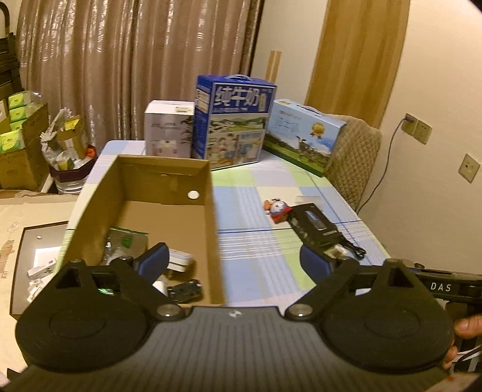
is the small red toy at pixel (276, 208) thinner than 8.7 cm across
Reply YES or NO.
YES
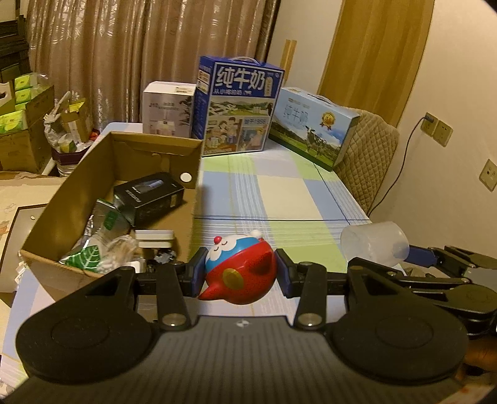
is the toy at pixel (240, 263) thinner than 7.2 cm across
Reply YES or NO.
YES
